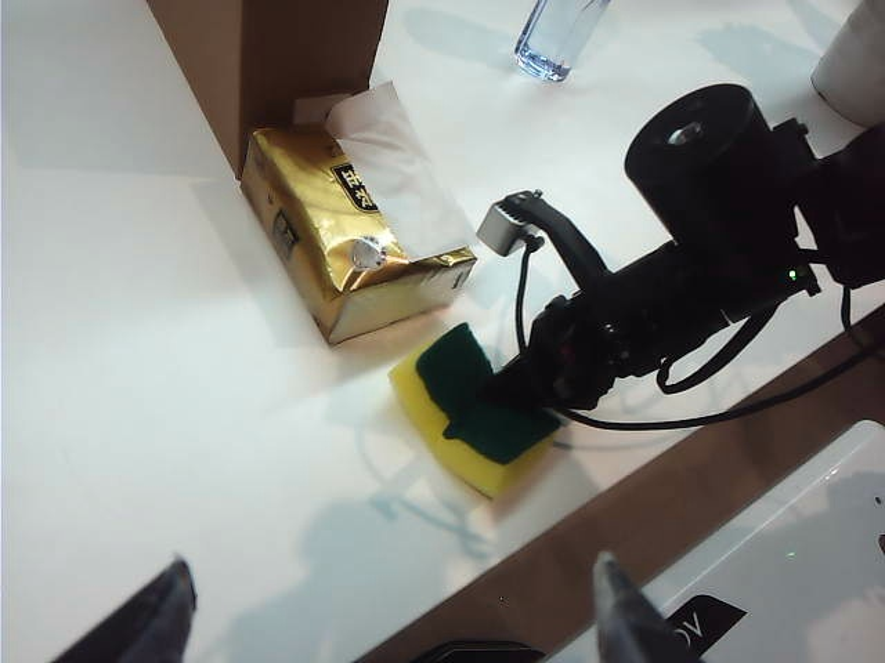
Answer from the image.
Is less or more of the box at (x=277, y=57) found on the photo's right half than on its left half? Less
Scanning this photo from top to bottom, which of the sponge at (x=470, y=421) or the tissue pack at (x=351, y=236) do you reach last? The sponge
